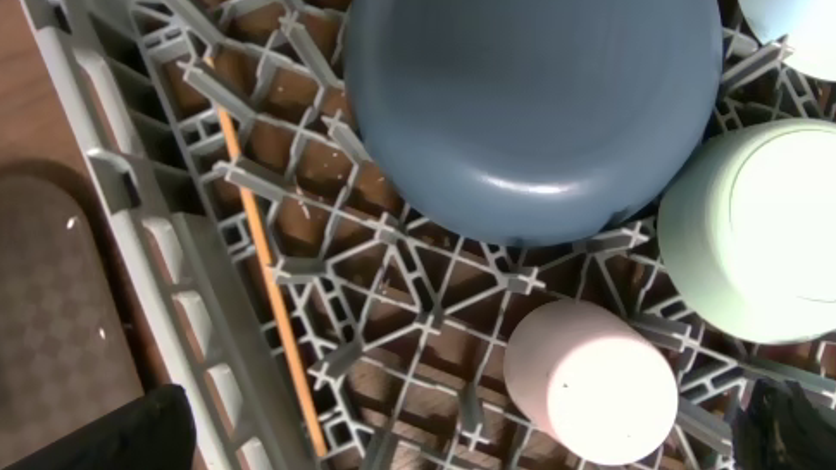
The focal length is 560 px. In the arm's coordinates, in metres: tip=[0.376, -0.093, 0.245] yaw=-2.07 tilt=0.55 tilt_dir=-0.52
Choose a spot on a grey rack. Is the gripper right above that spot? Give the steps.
Grey rack: at (149, 12)
Going straight down, the gripper lands at: (454, 333)
Offset right in the picture ≈ -0.191 m
Offset up in the picture ≈ 0.196 m
Picture right, in the arm's axes = (cos(yaw), sin(yaw)) = (cos(-2.07), sin(-2.07)) = (-0.479, -0.878)
Picture up, in the arm's axes = (-sin(yaw), cos(yaw)) = (0.878, -0.479)
Move = offset right × picture right + offset up × picture up = -0.191 × (-0.479, -0.878) + 0.196 × (0.878, -0.479) = (0.264, 0.074) m
Target = tip + move = (0.376, -0.093) + (0.264, 0.074) = (0.640, -0.019) m
Distance to move = √(0.264² + 0.074²) = 0.274 m
Lined up (within 0.02 m)? 0.274 ≥ 0.02, so no
